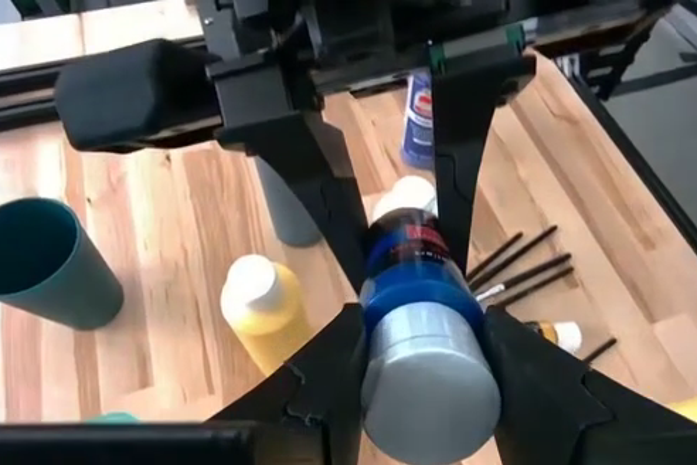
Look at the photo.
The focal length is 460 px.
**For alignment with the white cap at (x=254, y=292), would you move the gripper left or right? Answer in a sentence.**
Horizontally, the white cap at (x=254, y=292) is offset from the gripper to the left.

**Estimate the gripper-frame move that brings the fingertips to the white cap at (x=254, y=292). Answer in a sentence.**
The hand-frame displacement from the fingertips to the white cap at (x=254, y=292) is 0.085 m to the left, 0.052 m down and 0.143 m forward.

